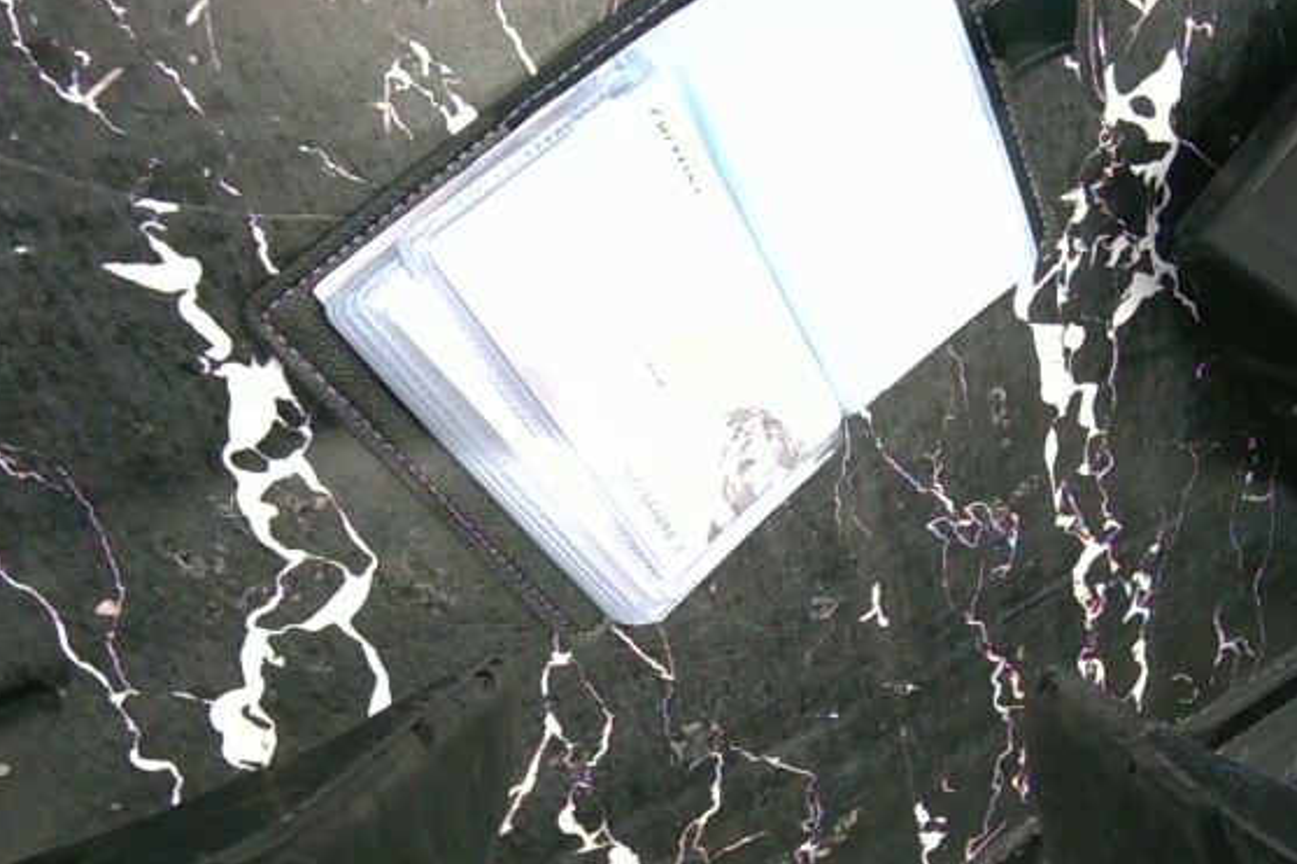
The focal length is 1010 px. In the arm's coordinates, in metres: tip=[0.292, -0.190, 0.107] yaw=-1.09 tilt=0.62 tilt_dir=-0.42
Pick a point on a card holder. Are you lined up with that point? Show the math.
Card holder: pixel (448, 322)
Spot straight below the gripper: (597, 497)
Error right in the picture ≈ -0.023 m
Error up in the picture ≈ 0.039 m
Picture right, in the arm's axes = (cos(yaw), sin(yaw)) = (cos(-1.09), sin(-1.09)) = (0.462, -0.887)
Picture up, in the arm's axes = (-sin(yaw), cos(yaw)) = (0.887, 0.462)
Move = error right · picture right + error up · picture up = -0.023 · (0.462, -0.887) + 0.039 · (0.887, 0.462) = (0.024, 0.038) m
Target = tip + move = (0.292, -0.190) + (0.024, 0.038) = (0.316, -0.152) m
Distance to move = √(0.024² + 0.038²) = 0.045 m
Lined up (within 0.02 m)? 0.045 ≥ 0.02, so no
